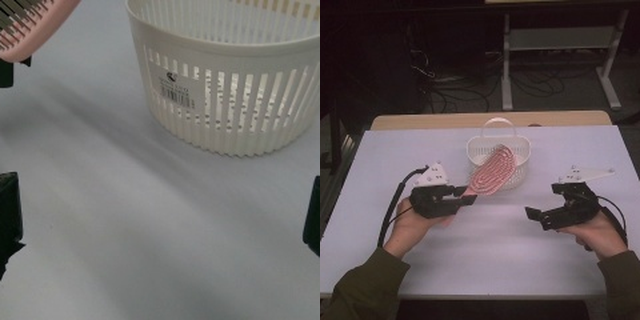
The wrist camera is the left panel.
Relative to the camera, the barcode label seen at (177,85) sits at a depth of 20.2 centimetres.
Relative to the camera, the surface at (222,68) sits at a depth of 17.3 centimetres.
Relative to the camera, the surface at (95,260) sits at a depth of 19.4 centimetres.
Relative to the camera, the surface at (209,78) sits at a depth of 18.7 centimetres.
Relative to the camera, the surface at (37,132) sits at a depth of 28.1 centimetres.
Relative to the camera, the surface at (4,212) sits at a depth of 7.2 centimetres.
